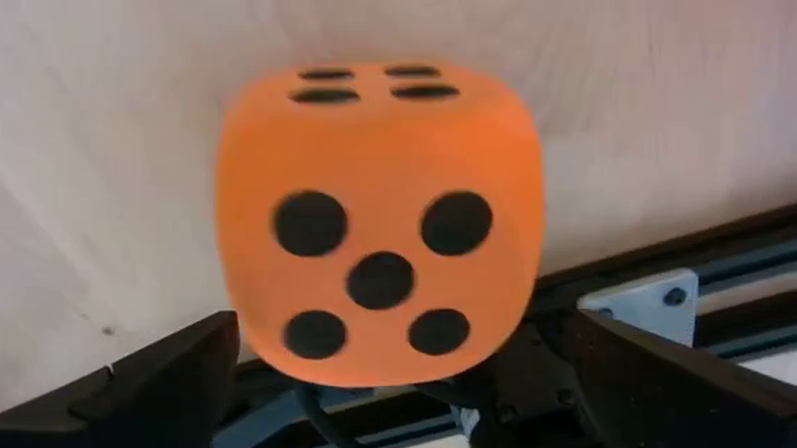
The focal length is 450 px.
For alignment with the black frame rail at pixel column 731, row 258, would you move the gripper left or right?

right

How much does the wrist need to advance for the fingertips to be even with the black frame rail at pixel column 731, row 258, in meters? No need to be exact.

about 0.08 m

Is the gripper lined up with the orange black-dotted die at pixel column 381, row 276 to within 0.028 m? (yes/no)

yes

